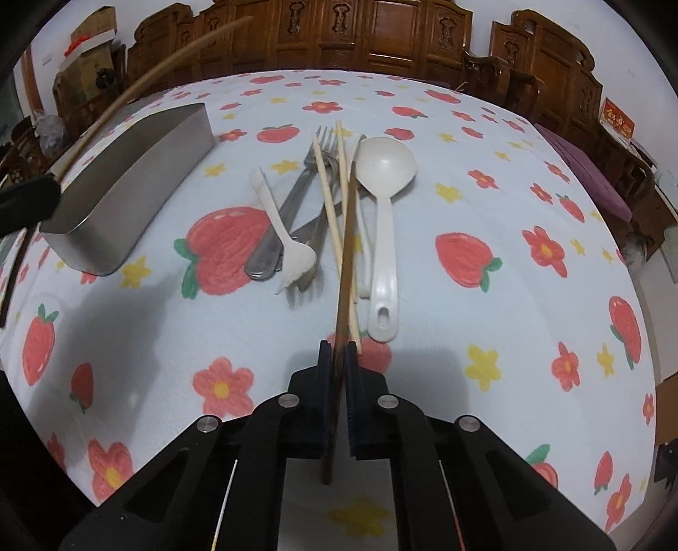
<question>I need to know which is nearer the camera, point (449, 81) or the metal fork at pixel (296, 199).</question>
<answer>the metal fork at pixel (296, 199)</answer>
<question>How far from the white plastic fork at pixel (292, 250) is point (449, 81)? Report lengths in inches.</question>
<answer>around 48.9 inches</answer>
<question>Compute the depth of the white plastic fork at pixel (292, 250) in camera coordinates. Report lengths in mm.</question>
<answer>around 154 millimetres</answer>
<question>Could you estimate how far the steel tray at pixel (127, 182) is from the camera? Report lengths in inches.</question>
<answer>around 5.5 inches</answer>
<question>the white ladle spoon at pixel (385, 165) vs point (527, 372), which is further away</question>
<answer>the white ladle spoon at pixel (385, 165)</answer>
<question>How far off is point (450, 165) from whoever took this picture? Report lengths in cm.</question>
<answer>around 23.4 centimetres</answer>
